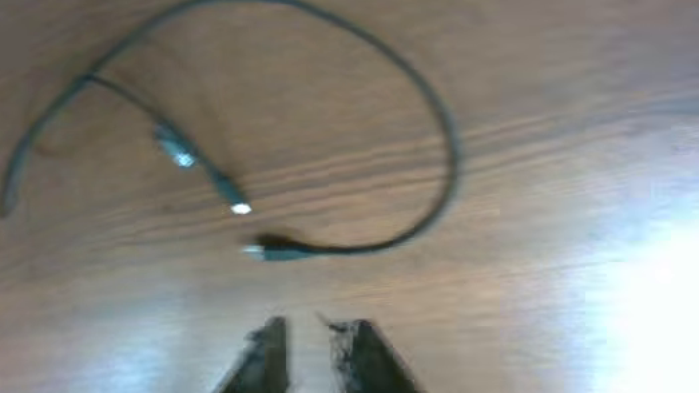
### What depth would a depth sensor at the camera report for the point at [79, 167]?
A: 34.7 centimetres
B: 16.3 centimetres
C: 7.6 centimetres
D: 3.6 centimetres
A

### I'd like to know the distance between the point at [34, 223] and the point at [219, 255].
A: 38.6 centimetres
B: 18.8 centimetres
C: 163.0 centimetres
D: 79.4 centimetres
B

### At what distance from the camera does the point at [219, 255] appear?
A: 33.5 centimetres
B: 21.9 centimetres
A

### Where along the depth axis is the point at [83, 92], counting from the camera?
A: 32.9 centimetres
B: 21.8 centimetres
A

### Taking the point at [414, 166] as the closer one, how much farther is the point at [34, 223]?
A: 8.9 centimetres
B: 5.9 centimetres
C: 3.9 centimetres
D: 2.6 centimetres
A

